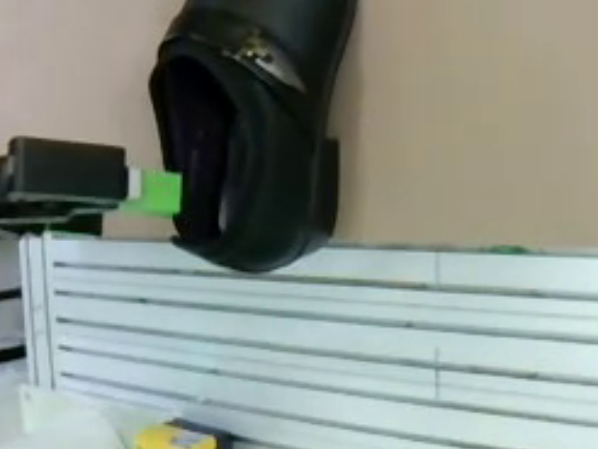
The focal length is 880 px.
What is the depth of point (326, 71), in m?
0.49
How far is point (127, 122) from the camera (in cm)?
61.9
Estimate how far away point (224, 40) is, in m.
0.45
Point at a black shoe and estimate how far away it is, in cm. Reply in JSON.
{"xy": [244, 76], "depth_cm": 45.4}
